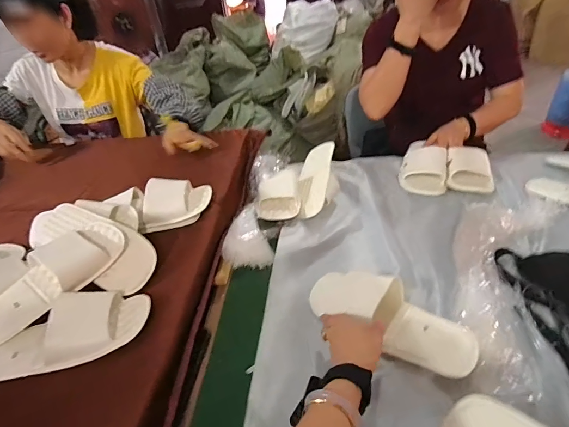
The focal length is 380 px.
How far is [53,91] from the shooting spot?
1.186 metres

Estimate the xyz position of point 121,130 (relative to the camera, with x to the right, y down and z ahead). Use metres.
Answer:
(-0.523, -0.265, 1.232)

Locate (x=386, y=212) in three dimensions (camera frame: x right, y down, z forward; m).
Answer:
(0.231, -0.002, 0.847)

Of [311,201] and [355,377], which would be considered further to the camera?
[311,201]

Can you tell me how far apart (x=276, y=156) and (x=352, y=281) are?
596 millimetres

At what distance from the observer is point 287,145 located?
227.8cm

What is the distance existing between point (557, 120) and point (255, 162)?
7.423 ft

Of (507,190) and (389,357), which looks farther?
(507,190)

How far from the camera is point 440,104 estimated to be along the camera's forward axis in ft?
3.819

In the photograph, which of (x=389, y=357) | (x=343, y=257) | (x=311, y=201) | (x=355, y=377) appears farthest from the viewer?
(x=311, y=201)

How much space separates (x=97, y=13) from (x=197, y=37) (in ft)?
1.933

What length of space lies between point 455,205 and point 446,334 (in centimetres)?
36.5

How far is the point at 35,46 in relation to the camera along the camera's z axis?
1.042 metres

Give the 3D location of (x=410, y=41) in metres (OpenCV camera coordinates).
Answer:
(0.322, -0.438, 0.966)

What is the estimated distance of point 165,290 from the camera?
0.586 meters

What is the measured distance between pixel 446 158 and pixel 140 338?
0.794 meters

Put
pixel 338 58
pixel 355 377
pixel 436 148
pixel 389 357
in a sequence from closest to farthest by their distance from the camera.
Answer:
1. pixel 355 377
2. pixel 389 357
3. pixel 436 148
4. pixel 338 58

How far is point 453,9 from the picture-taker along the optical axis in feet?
3.377

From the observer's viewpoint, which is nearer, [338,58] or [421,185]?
[421,185]

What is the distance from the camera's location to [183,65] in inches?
89.27

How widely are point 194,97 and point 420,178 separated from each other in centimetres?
178.7

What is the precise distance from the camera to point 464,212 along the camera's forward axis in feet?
2.616

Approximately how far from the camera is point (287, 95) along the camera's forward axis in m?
2.334
